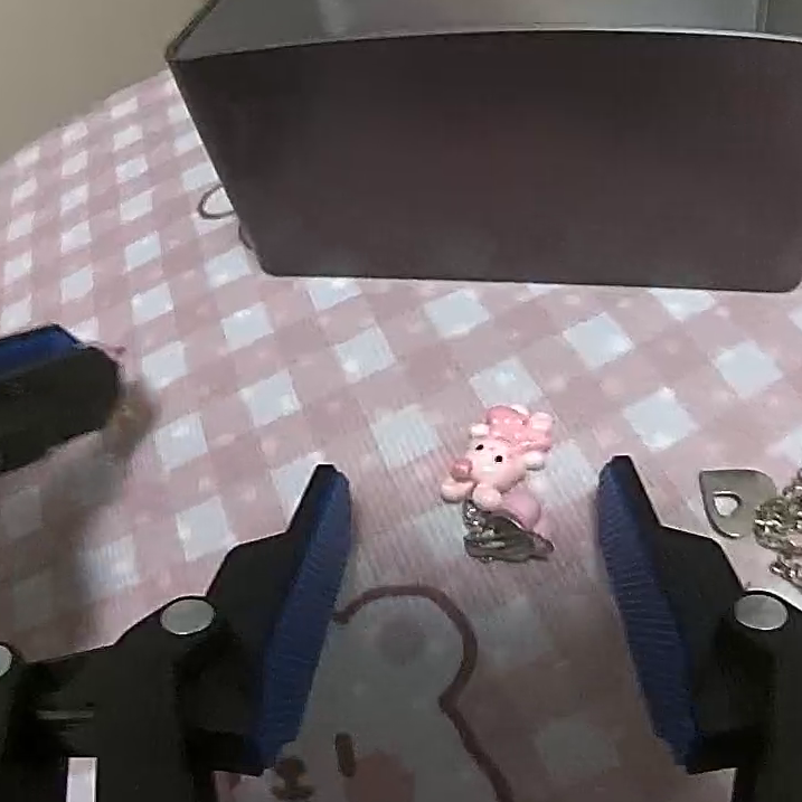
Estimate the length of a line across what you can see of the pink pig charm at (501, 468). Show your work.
Actual span ≈ 2.3 cm
Edge pixels: (486, 511), (523, 409)
Span in pixels = √((523 - 486)² + (511 - 409)²) = 109 px
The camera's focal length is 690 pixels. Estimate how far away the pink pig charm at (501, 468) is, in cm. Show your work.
Depth = focal length · actual span / span in pixels = 690 · 2.3 / 109 = 14.6 cm
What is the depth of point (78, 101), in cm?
72.8
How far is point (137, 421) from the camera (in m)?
0.16
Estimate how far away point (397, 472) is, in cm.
14.1
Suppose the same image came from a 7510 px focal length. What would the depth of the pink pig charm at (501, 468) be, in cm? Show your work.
Depth = focal length · actual span / span in pixels = 7510 · 2.3 / 109 = 158.5 cm
